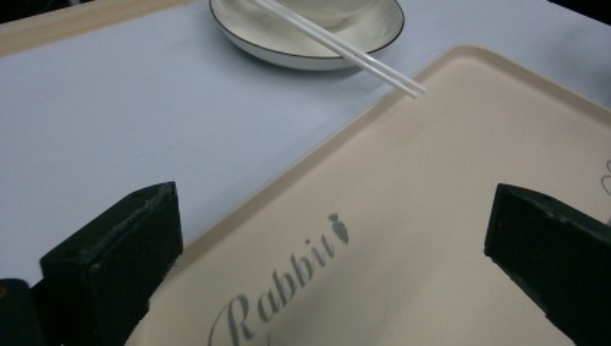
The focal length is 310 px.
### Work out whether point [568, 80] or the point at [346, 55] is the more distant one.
Point [568, 80]

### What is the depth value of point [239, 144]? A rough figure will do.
Approx. 23 cm

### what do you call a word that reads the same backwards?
a palindrome

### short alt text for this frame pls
Gripper over a tabletop with tableware

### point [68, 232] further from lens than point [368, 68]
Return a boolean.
False

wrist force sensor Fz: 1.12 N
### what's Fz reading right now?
1.12 N

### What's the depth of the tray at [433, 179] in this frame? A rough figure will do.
Approx. 22 cm

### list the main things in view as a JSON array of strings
["beige tray", "white dish with dark rim", "white chopsticks", "white table surface", "black gripper fingers"]

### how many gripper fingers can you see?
two

